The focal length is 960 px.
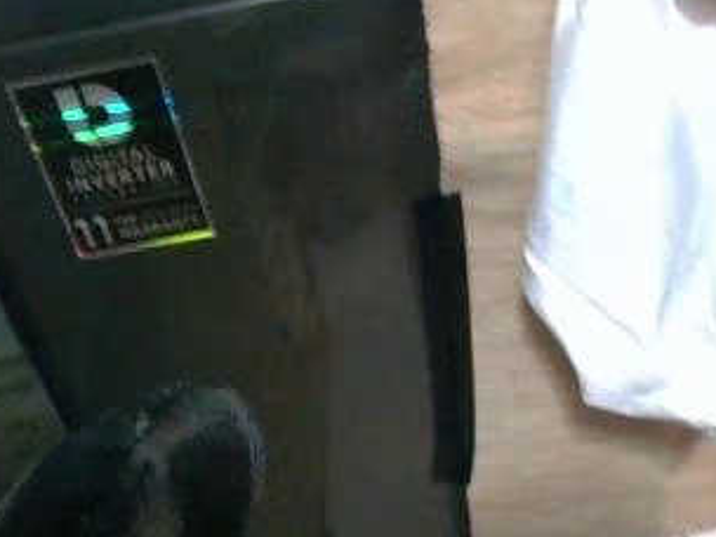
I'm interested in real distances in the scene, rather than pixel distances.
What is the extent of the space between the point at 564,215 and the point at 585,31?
0.202ft

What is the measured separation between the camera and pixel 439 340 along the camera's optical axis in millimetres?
350

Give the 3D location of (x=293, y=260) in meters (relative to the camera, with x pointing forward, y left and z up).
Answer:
(0.337, 0.022, 0.002)

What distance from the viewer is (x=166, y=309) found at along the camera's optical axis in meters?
0.348

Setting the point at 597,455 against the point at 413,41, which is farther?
the point at 597,455

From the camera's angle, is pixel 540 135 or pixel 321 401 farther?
pixel 321 401

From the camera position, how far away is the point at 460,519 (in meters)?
0.394

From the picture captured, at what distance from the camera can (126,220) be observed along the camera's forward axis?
0.332 metres

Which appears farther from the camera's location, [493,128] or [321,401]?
[321,401]

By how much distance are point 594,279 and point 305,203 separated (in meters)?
0.103

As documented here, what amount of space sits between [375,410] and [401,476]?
35 millimetres

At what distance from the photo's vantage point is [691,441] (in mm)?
356

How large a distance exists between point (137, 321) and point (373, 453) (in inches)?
4.07

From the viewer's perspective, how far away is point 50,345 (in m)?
0.352

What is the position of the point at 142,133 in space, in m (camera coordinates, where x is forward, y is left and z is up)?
(0.317, 0.068, 0.043)

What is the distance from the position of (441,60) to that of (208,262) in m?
0.107

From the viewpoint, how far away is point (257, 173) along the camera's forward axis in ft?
1.057

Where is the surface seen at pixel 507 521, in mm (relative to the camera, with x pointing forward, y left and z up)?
(388, -63, -107)

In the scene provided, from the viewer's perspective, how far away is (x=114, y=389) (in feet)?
1.183

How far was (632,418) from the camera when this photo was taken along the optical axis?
1.150 ft

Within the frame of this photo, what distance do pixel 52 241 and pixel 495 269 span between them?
5.91 inches
